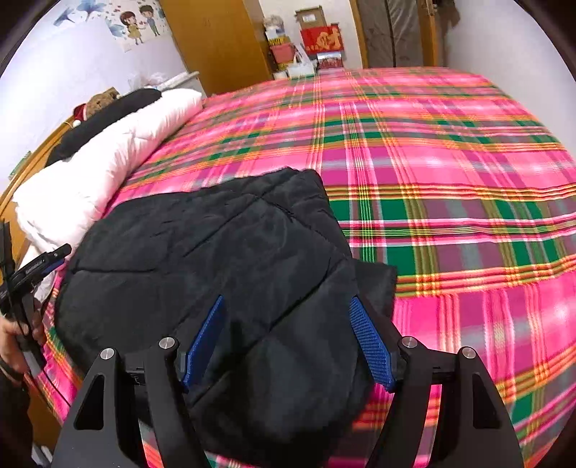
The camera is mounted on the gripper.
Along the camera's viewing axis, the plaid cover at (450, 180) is 255 millimetres out.
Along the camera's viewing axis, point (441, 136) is 318 millimetres out.
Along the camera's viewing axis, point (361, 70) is 695 millimetres out.
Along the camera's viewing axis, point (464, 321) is 155 millimetres out.
